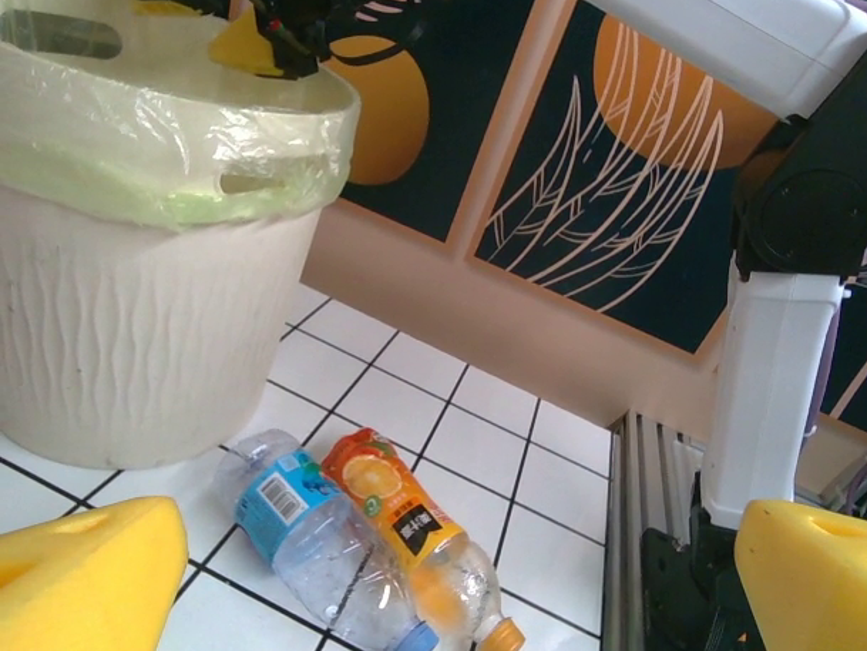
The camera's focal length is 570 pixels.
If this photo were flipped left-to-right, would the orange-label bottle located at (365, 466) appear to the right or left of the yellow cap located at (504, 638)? right
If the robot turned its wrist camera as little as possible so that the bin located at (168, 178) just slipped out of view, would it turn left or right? right
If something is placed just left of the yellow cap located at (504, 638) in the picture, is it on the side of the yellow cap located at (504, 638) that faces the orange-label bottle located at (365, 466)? yes
